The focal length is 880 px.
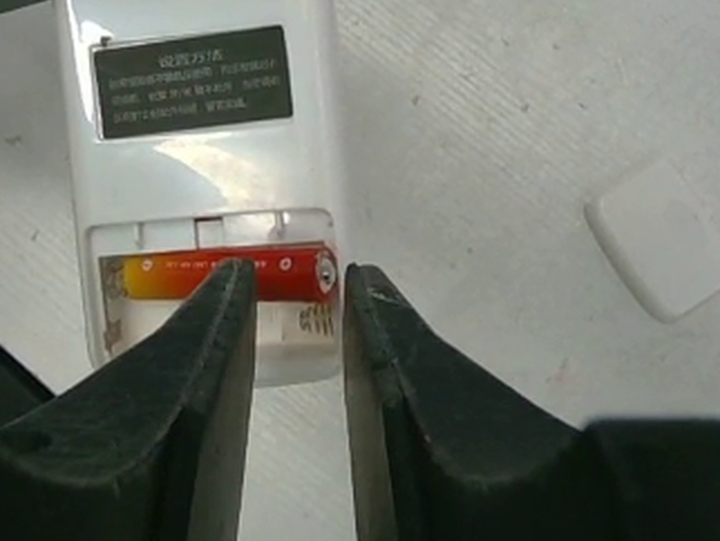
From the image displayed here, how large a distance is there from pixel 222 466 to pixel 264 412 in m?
0.24

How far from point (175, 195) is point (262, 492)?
0.642ft

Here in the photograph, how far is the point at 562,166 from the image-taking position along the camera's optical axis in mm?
319

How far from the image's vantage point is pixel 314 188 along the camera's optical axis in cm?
16.2

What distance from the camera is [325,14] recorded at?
15.8cm

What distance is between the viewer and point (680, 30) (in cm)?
31.2

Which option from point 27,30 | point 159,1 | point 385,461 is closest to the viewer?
point 385,461

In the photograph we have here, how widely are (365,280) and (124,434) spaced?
0.06 meters

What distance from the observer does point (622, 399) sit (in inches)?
12.58

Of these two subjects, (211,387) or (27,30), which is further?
(27,30)

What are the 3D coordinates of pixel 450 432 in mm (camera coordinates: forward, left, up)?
(80, -8, -14)

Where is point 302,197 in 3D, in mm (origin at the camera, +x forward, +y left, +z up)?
(162, 11, 14)

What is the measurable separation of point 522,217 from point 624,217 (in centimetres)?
3.5

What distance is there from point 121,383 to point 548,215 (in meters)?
0.25

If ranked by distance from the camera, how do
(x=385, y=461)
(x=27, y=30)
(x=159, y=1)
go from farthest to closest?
(x=27, y=30) > (x=159, y=1) > (x=385, y=461)

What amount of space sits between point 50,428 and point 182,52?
0.319ft

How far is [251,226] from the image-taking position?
0.537ft

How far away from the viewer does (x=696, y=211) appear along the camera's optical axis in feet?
1.02

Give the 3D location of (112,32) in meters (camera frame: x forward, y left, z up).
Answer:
(0.159, 0.046, 0.044)

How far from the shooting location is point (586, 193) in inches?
12.54

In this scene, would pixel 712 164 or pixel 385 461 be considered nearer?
pixel 385 461

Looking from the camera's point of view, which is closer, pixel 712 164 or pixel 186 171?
pixel 186 171

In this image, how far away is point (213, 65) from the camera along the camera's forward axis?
158 mm
